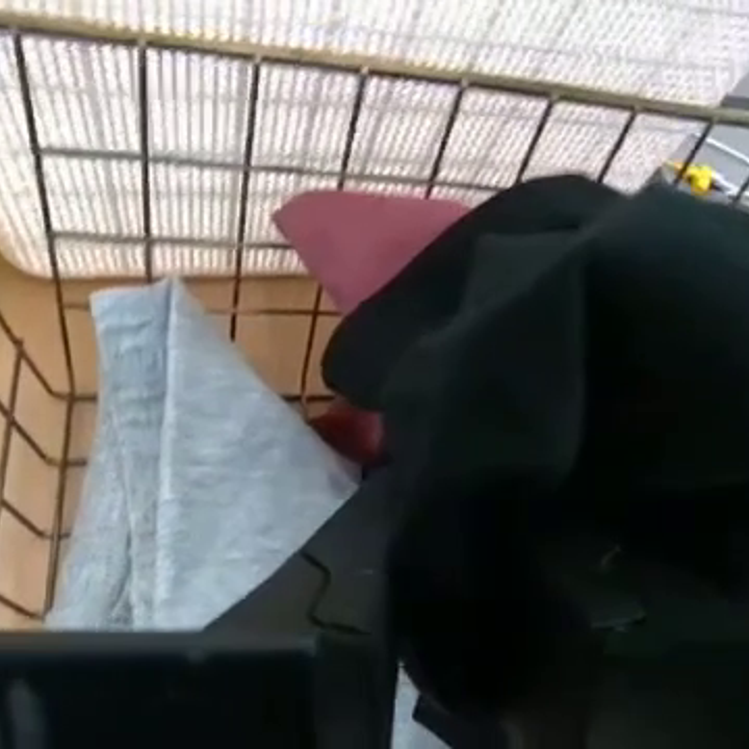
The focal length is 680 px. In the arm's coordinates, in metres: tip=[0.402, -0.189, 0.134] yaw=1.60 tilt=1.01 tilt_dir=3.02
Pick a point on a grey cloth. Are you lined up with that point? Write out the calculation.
Grey cloth: at (186, 489)
Spot straight below the gripper: (427, 492)
Offset right in the image ≈ -0.042 m
Offset up in the image ≈ 0.030 m
Image right, in the arm's axes = (cos(yaw), sin(yaw)) = (cos(1.60), sin(1.60)) = (-0.029, 1.000)
Image up, in the arm's axes = (-sin(yaw), cos(yaw)) = (-1.000, -0.029)
Move = offset right * image right + offset up * image up = -0.042 * (-0.029, 1.000) + 0.030 * (-1.000, -0.029) = (-0.029, -0.043) m
New position = tip + move = (0.402, -0.189) + (-0.029, -0.043) = (0.373, -0.232) m
Length of the move = sqrt((-0.029)^2 + (-0.043)^2) = 0.052 m
Lined up (within 0.02 m)? 0.052 >= 0.02, so no
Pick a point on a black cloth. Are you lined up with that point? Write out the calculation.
Black cloth: at (633, 396)
Spot straight below the gripper: (427, 492)
Offset right in the image ≈ 0.013 m
Offset up in the image ≈ -0.003 m
Image right, in the arm's axes = (cos(yaw), sin(yaw)) = (cos(1.60), sin(1.60)) = (-0.029, 1.000)
Image up, in the arm's axes = (-sin(yaw), cos(yaw)) = (-1.000, -0.029)
Move = offset right * image right + offset up * image up = 0.013 * (-0.029, 1.000) + (-0.003) * (-1.000, -0.029) = (0.003, 0.013) m
New position = tip + move = (0.402, -0.189) + (0.003, 0.013) = (0.405, -0.176) m
Length of the move = sqrt(0.003^2 + 0.013^2) = 0.013 m
Lined up (within 0.02 m)? 0.013 < 0.02, so yes
